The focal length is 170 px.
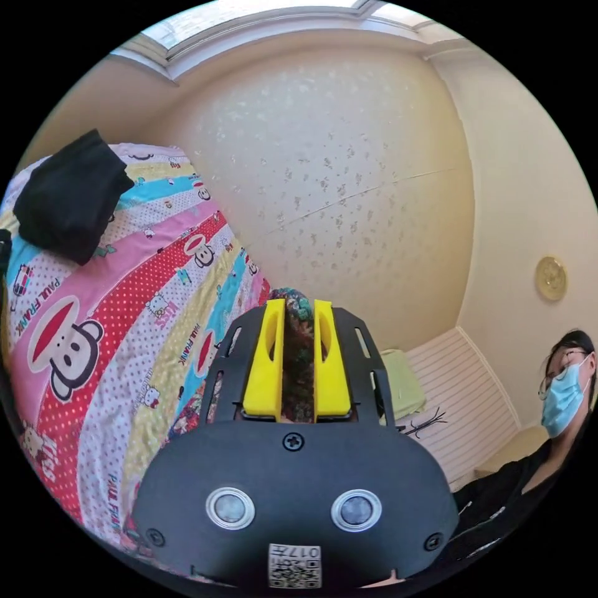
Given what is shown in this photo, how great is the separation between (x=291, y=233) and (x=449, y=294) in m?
2.205

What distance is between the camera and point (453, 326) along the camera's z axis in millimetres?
2383

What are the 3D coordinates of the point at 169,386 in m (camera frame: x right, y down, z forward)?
(-0.370, 0.227, 0.379)

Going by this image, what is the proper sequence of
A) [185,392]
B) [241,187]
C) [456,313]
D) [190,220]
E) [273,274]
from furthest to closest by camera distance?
[456,313]
[273,274]
[241,187]
[190,220]
[185,392]

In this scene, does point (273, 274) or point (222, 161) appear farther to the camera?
point (273, 274)

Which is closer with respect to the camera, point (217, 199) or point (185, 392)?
point (185, 392)

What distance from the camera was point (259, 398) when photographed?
6.4 centimetres

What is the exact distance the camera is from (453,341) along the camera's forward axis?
2259 mm

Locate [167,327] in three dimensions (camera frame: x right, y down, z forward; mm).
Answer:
(-417, 70, 449)

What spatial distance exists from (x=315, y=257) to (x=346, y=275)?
0.347 m

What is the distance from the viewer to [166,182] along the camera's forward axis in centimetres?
59.0

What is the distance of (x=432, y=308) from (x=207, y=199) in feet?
8.974

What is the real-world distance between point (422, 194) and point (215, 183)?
5.379ft

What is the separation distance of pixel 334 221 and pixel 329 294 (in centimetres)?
68.0

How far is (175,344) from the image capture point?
0.462 meters

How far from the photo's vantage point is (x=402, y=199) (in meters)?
1.139

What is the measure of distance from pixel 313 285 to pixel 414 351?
7.268 ft

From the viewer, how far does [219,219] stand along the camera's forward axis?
1044 mm

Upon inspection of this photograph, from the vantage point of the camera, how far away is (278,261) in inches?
55.18

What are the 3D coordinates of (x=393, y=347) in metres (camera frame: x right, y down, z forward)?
(1.402, 0.632, 2.410)

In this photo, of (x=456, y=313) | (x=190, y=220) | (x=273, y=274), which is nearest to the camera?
(x=190, y=220)

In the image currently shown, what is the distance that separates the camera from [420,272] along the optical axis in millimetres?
1615

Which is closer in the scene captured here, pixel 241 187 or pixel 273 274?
pixel 241 187
